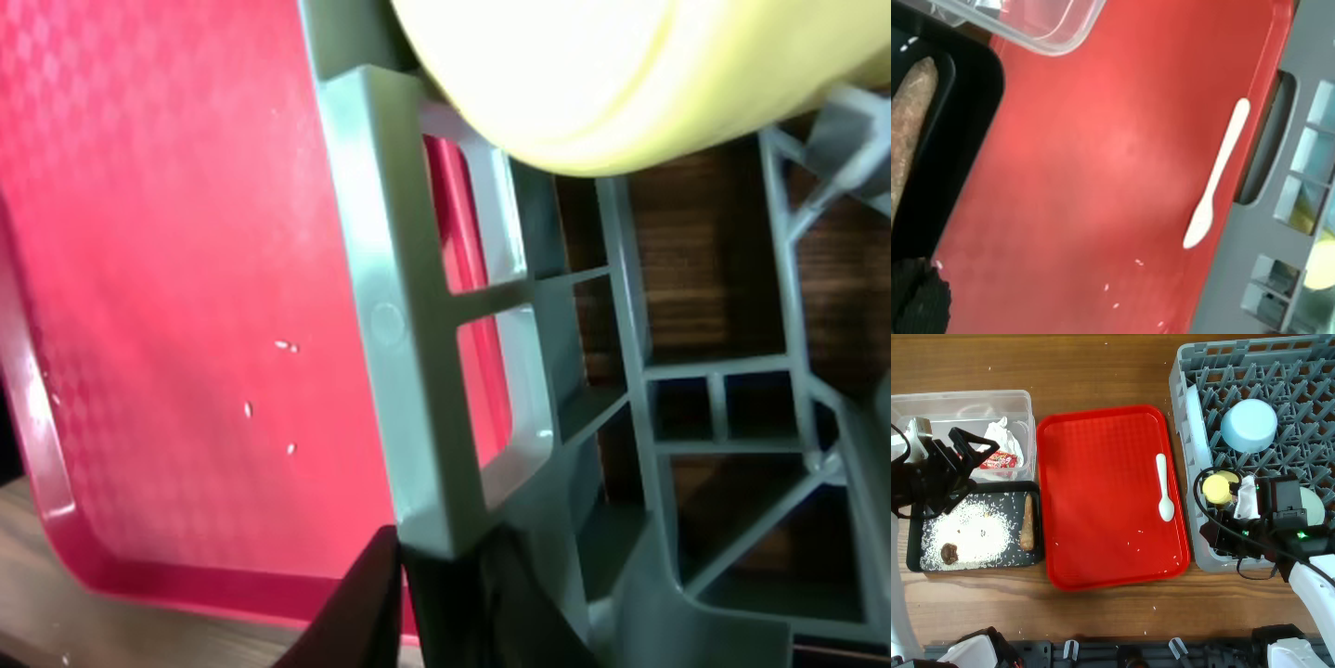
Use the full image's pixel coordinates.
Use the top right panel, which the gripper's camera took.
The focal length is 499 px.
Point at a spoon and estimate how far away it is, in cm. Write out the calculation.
Location: (1215, 175)
Edges: (1191, 247), (1246, 98)
Apparent span = √((1246 - 1191)² + (247 - 98)²) = 159 px
Actual span ≈ 15.7 cm
Distance = focal length × actual span / apparent span = 499 × 15.7 / 159 = 49.3 cm
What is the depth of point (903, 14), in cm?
24.7
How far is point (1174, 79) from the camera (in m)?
0.42
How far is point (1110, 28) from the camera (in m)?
0.36
